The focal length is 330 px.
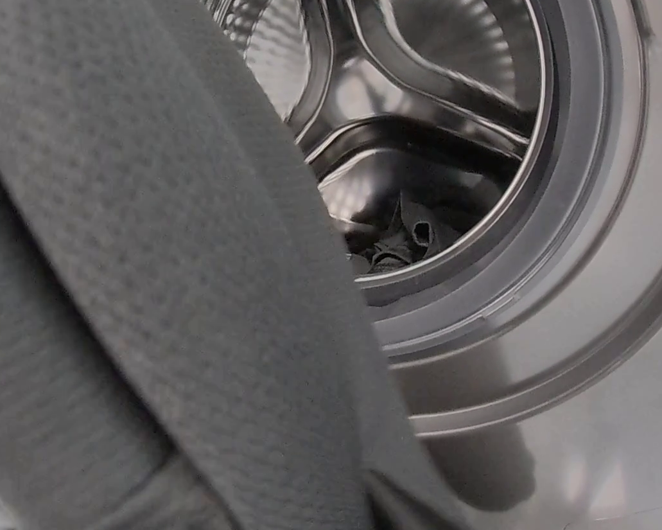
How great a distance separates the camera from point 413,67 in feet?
1.223

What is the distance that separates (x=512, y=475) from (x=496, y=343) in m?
0.114

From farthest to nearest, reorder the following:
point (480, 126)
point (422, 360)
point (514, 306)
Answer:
1. point (480, 126)
2. point (422, 360)
3. point (514, 306)

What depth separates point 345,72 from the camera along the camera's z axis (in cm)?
39.2

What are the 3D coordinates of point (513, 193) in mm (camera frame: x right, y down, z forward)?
(116, -45, 208)

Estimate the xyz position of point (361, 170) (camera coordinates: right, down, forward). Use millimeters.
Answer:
(45, -128, 460)

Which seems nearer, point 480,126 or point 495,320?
point 495,320

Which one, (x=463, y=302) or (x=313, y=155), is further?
(x=313, y=155)

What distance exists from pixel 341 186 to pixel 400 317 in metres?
0.319

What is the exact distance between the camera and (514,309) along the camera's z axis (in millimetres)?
172

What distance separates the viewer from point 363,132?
425mm

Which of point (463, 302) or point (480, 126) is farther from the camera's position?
point (480, 126)

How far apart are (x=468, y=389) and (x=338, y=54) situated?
384 millimetres

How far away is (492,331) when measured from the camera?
182 millimetres

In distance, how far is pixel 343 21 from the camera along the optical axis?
36.4 cm

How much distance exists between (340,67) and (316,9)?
81mm

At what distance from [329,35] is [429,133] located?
0.551 ft

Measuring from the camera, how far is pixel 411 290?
244mm

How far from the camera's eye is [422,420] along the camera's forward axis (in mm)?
221

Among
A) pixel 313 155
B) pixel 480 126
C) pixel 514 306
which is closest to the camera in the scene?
pixel 514 306

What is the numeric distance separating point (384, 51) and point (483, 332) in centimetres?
34.1

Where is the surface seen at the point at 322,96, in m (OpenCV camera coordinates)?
(-0.003, -0.214, 0.409)

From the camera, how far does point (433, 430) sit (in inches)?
8.61
